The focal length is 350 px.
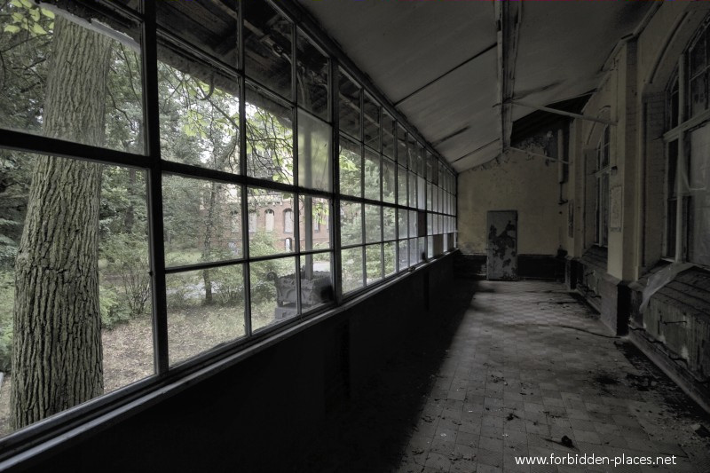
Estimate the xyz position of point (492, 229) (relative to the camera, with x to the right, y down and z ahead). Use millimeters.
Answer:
(3928, -203, 10047)

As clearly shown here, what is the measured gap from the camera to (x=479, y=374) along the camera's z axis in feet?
11.8

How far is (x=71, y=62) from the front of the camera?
1427 mm

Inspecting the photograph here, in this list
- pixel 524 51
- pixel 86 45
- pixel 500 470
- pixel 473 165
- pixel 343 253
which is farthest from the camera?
pixel 473 165

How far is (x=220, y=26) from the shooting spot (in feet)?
6.06

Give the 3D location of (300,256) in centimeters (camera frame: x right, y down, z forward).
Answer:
(-37, 14, 240)

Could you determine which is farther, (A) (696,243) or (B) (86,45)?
(A) (696,243)

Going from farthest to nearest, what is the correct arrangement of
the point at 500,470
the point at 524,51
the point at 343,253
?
the point at 524,51, the point at 343,253, the point at 500,470

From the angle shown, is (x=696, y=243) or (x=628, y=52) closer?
(x=696, y=243)

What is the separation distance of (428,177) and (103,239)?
5.87 metres

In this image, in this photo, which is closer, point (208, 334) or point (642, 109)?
point (208, 334)

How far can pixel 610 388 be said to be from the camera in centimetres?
324

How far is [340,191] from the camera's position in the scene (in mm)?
3002

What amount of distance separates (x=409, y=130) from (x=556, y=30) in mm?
2013

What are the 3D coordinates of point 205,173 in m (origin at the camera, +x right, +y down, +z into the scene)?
(-0.70, -0.29, 1.63)

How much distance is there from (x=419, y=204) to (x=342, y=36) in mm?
3620

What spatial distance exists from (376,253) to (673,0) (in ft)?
12.8

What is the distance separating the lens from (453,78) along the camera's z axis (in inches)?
151

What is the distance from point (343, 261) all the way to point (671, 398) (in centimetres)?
303

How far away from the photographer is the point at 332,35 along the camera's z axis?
8.65 ft

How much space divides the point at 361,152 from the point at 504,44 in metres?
1.70

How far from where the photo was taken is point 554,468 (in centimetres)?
219

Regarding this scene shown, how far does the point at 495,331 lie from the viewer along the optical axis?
5.09 m
